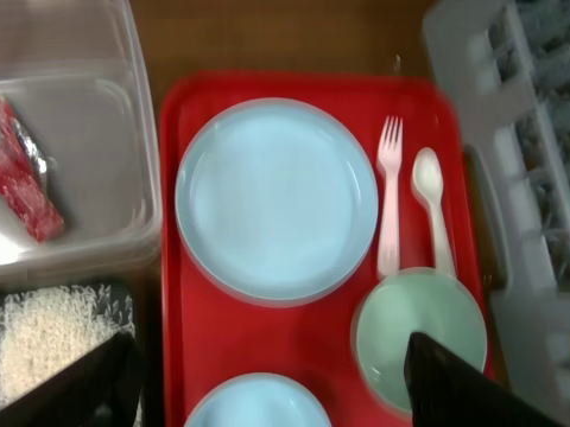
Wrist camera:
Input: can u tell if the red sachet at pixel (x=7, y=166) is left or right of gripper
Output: left
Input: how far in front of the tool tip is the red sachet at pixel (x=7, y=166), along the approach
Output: 0.234m
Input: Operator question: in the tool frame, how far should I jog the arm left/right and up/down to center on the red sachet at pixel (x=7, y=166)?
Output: 0.225m to the left; 0.033m down
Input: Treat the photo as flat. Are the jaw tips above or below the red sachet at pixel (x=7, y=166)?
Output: below
